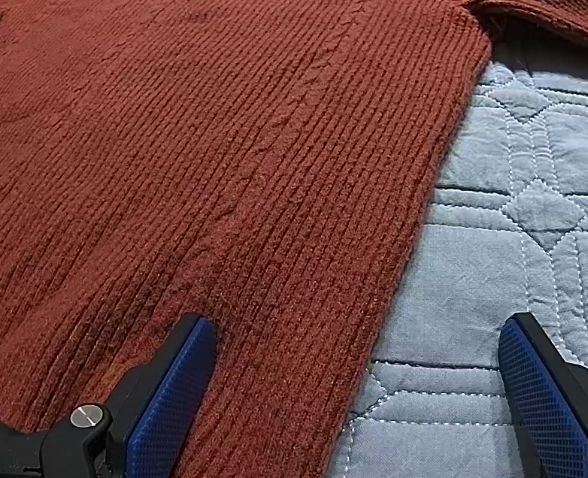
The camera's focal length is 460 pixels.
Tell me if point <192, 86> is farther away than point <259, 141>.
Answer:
Yes
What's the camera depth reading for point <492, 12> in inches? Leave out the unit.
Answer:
6.9
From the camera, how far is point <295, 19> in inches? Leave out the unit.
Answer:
8.1
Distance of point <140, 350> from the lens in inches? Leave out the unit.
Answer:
4.7
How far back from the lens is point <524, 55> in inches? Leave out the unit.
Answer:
7.2
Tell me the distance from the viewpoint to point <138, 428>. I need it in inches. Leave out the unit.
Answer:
3.1
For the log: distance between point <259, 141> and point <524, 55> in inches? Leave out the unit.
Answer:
5.1
